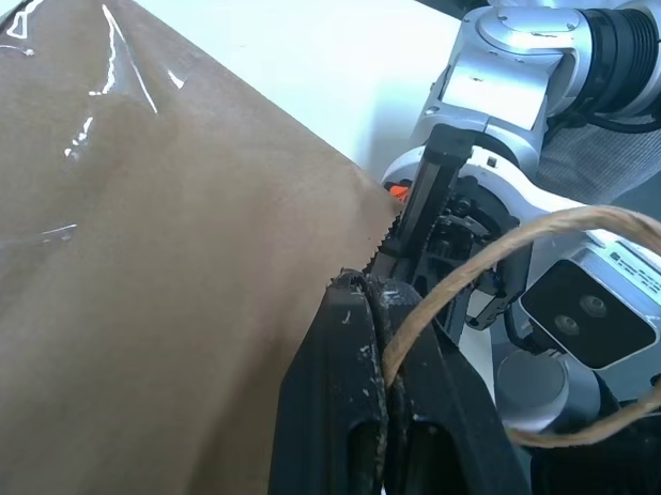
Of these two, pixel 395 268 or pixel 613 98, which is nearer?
pixel 395 268

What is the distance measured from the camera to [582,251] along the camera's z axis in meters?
0.14

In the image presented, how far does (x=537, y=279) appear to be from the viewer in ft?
0.50

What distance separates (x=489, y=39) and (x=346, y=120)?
0.13 metres

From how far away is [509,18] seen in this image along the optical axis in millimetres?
209

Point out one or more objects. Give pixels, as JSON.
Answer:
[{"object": "twine handle", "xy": [491, 260]}]

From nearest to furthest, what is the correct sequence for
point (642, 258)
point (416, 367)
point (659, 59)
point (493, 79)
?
1. point (416, 367)
2. point (642, 258)
3. point (493, 79)
4. point (659, 59)

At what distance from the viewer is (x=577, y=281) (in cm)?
14.3

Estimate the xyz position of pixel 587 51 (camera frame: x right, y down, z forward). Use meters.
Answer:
(0.136, -0.104, 0.221)

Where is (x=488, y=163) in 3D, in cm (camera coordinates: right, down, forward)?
(5.5, -2.9, 14.7)

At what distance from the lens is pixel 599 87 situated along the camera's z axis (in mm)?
237

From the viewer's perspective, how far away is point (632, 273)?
13.5 cm

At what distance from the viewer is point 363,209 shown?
0.14 m

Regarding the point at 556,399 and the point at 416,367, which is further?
the point at 556,399

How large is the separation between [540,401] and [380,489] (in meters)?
0.34

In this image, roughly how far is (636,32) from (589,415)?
28.5 cm

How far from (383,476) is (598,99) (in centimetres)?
26.7

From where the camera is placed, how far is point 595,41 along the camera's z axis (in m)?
0.22
